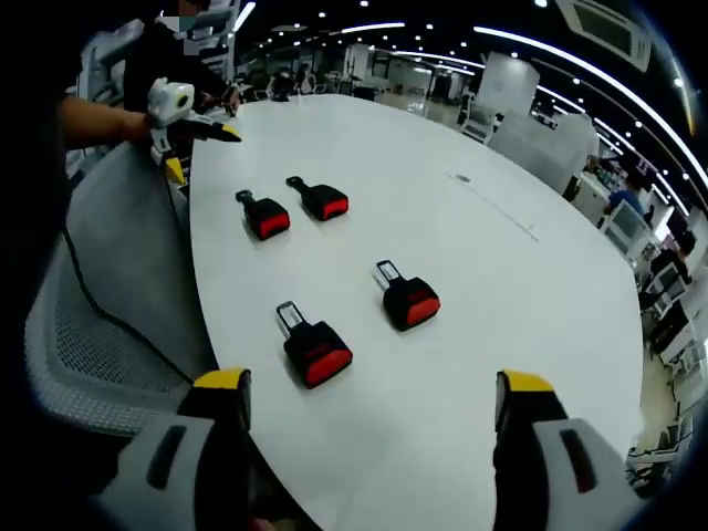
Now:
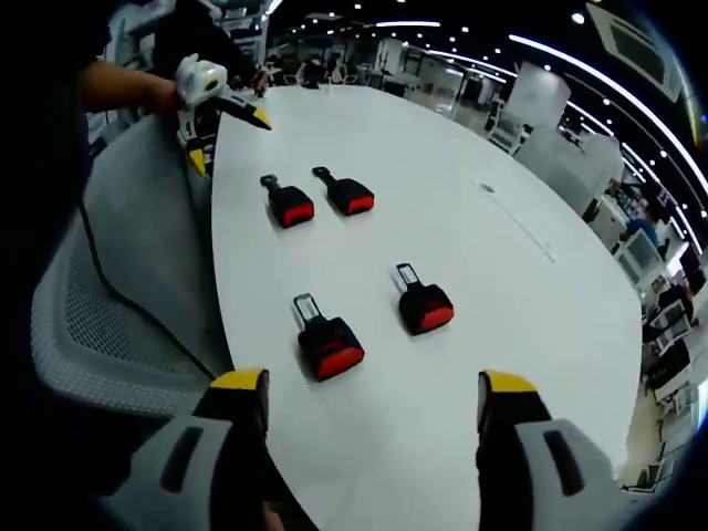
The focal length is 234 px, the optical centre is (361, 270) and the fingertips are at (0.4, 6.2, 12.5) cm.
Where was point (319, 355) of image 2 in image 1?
[307, 361]
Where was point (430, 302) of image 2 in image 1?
[415, 296]
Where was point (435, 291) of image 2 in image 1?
[418, 284]
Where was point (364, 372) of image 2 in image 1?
[354, 373]
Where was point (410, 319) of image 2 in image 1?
[396, 315]
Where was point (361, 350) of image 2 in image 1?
[348, 351]
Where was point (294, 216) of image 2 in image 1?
[271, 227]
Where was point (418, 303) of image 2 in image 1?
[402, 298]
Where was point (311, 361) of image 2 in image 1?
[299, 368]
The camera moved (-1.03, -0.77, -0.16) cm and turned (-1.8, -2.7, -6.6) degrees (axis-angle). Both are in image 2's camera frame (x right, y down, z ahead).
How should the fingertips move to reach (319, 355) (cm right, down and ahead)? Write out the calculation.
In image 1: (307, 361)
Lens distortion: too large to triangulate
Depth ≈ 18.4 cm
Right of the camera ≈ -3.4 cm
Down from the camera ≈ 7.1 cm
Offset = (right, down, depth) − fingertips = (-3.4, 7.1, 18.4) − (0.4, 6.2, 12.5) = (-3.8, 0.9, 5.9) cm
Would the fingertips close on that exact spot? no
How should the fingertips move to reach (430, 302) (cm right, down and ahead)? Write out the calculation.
In image 1: (415, 296)
Lens distortion: small
Corrected for the turn = (415, 296) rotated by (1.8, 2.7, 6.6) degrees = (424, 296)
Shift in x = 424 − 430 = -6 px, too small to triangulate
Depth ≈ 23.2 cm
Right of the camera ≈ 7.2 cm
Down from the camera ≈ 3.3 cm
Offset = (right, down, depth) − fingertips = (7.2, 3.3, 23.2) − (0.4, 6.2, 12.5) = (6.8, -2.9, 10.7) cm
Would the fingertips close on that exact spot? no
